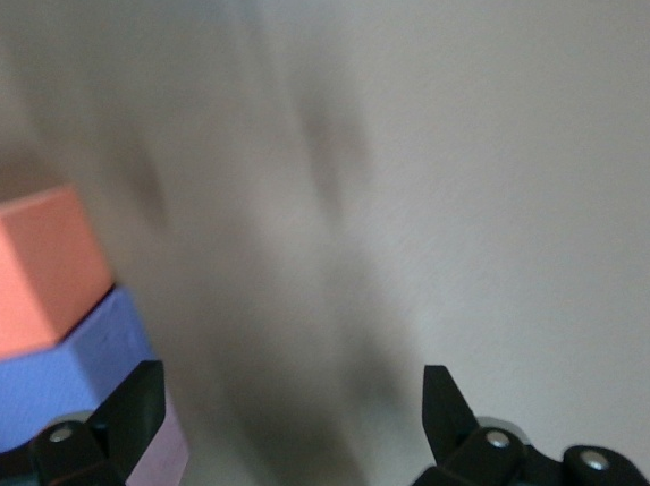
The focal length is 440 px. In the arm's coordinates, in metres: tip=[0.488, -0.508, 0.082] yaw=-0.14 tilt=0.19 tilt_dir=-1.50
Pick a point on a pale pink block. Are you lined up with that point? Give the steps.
Pale pink block: at (161, 466)
Where the gripper would land: (297, 289)
Offset right in the picture ≈ -0.077 m
Offset up in the picture ≈ -0.089 m
Picture right, in the arm's axes = (cos(yaw), sin(yaw)) = (cos(-0.14), sin(-0.14)) = (0.990, -0.140)
Picture up, in the arm's axes = (-sin(yaw), cos(yaw)) = (0.140, 0.990)
Move = offset right × picture right + offset up × picture up = -0.077 × (0.990, -0.140) + (-0.089) × (0.140, 0.990) = (-0.089, -0.077) m
New position = tip + move = (0.488, -0.508) + (-0.089, -0.077) = (0.399, -0.585) m
Distance to move = √((-0.089)² + (-0.077)²) = 0.118 m
Lined up (within 0.02 m)? 0.118 ≥ 0.02, so no
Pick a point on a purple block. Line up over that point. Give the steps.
Purple block: at (9, 398)
Where the gripper would land: (297, 289)
Offset right in the picture ≈ -0.128 m
Offset up in the picture ≈ -0.021 m
Picture right, in the arm's axes = (cos(yaw), sin(yaw)) = (cos(-0.14), sin(-0.14)) = (0.990, -0.140)
Picture up, in the arm's axes = (-sin(yaw), cos(yaw)) = (0.140, 0.990)
Move = offset right × picture right + offset up × picture up = -0.128 × (0.990, -0.140) + (-0.021) × (0.140, 0.990) = (-0.130, -0.003) m
New position = tip + move = (0.488, -0.508) + (-0.130, -0.003) = (0.358, -0.511) m
Distance to move = √((-0.130)² + (-0.003)²) = 0.130 m
Lined up already (within 0.02 m)? 0.130 ≥ 0.02, so no
